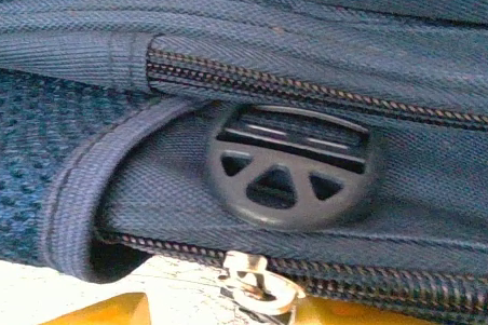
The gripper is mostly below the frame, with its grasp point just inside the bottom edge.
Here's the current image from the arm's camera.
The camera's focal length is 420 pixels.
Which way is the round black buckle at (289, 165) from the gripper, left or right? I'm going with right.
